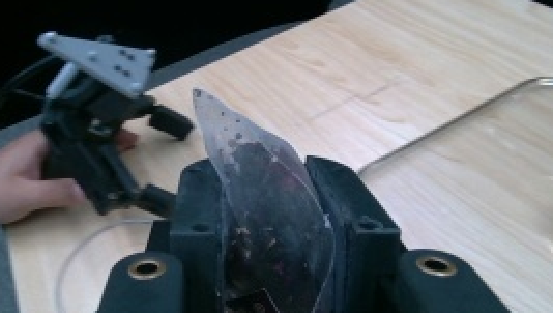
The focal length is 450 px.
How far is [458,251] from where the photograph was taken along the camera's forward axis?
0.32 meters

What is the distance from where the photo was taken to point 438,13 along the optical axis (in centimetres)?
54.7

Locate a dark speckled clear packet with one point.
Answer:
[270,224]

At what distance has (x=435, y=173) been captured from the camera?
37.5 centimetres

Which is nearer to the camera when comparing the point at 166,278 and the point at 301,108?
the point at 166,278

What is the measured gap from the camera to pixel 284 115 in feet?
1.46

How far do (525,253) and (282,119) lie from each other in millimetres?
225

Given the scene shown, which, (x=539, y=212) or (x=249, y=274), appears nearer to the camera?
(x=249, y=274)

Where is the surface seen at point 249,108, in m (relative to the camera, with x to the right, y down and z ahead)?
(-0.028, -0.048, 0.458)

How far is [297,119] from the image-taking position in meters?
0.44

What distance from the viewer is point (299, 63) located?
0.51 metres

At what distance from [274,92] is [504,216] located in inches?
9.34

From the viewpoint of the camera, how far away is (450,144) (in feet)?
1.30

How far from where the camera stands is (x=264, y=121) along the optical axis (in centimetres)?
44.2

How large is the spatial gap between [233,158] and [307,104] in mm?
364

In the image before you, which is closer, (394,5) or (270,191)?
(270,191)

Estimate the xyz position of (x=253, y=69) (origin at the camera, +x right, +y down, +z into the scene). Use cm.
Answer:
(-2.7, -9.8, 50.6)

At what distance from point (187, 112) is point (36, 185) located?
171 mm
